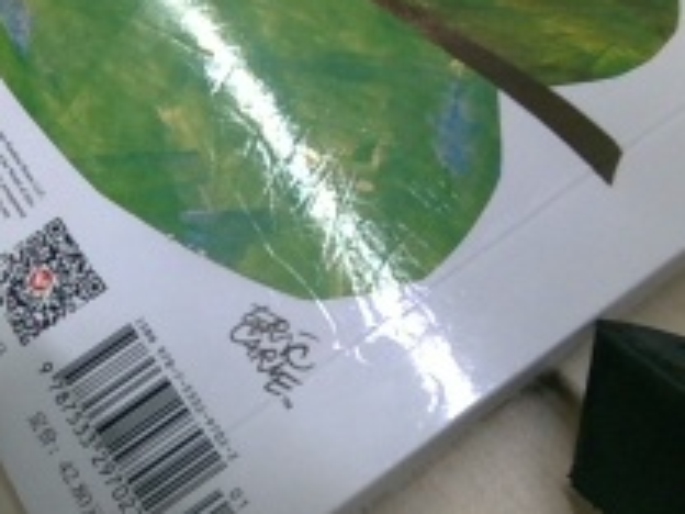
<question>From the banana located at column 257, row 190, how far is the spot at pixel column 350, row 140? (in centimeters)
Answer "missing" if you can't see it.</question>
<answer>missing</answer>
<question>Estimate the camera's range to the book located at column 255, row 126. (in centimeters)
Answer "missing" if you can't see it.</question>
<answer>The z-distance from the camera to the book located at column 255, row 126 is 10.1 centimetres.</answer>
